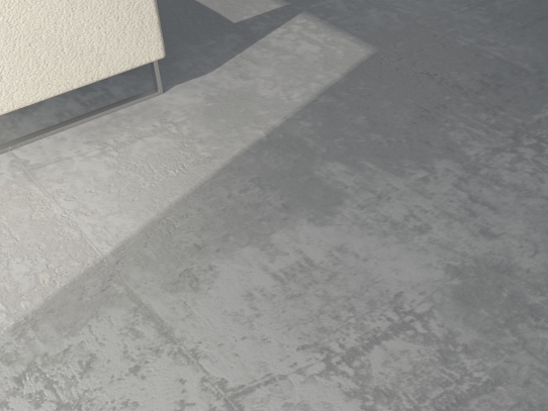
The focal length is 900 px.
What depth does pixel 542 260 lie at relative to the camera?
223 cm

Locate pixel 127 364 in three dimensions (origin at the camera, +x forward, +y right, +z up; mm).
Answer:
(2066, -336, -365)

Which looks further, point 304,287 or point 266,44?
point 266,44

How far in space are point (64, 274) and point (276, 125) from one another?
34.7 inches

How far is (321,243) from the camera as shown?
2.37 m

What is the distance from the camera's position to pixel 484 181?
253cm

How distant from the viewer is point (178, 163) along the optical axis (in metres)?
2.75

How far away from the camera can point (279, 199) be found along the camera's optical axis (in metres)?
2.55

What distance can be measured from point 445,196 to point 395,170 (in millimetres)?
193

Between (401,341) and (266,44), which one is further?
(266,44)

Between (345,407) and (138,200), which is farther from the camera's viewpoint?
(138,200)

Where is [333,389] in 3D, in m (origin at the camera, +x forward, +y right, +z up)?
(1.94, 0.13, -0.40)

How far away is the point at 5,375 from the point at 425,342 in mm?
967

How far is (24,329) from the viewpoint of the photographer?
219 centimetres

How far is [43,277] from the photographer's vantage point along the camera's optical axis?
7.73ft

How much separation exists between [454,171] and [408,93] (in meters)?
0.49

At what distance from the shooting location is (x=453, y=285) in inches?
86.0

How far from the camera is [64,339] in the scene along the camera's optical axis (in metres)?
2.15

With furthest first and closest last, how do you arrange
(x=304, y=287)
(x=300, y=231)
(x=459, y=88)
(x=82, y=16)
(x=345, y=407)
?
(x=459, y=88)
(x=82, y=16)
(x=300, y=231)
(x=304, y=287)
(x=345, y=407)

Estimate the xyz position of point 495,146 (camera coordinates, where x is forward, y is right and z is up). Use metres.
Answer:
(2.67, 0.67, 0.18)

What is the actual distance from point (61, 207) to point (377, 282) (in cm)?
98

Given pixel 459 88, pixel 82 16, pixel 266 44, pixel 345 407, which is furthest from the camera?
pixel 266 44

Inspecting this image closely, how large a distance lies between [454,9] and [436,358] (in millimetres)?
1902
